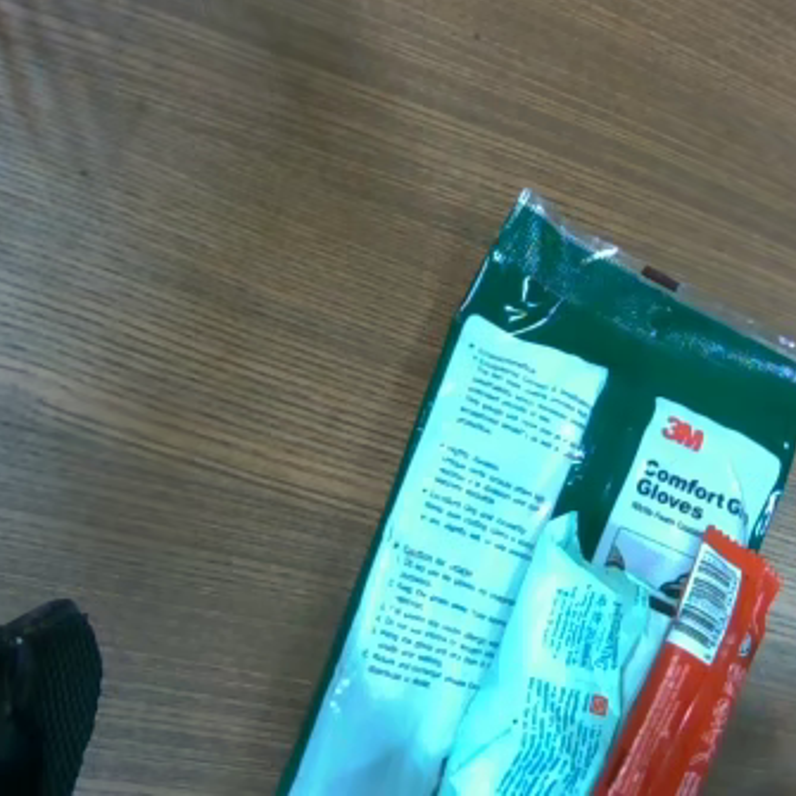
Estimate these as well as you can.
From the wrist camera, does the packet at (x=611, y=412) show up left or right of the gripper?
Right
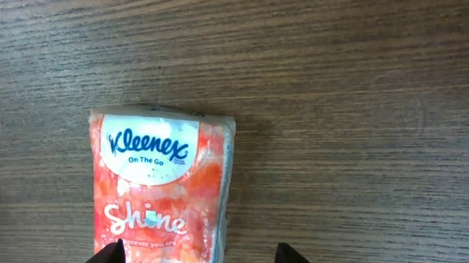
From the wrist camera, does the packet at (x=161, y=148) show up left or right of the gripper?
Left
